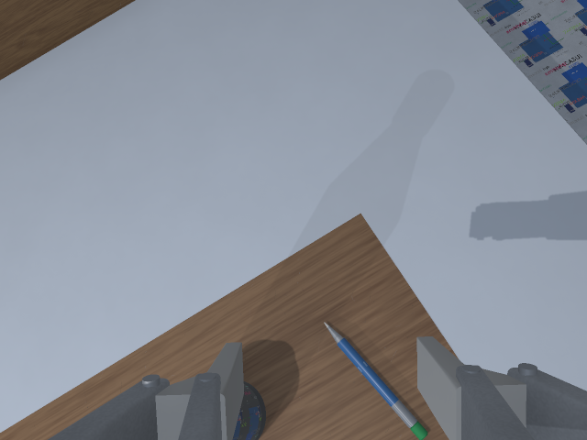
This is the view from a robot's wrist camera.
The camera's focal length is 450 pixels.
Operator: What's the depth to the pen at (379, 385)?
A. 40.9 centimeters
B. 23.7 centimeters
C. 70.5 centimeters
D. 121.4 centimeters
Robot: A. 40.9 centimeters
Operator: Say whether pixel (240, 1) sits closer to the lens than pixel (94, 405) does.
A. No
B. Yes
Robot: A. No
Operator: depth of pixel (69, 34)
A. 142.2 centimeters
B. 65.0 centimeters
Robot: B. 65.0 centimeters
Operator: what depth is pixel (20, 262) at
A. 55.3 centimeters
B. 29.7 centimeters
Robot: A. 55.3 centimeters
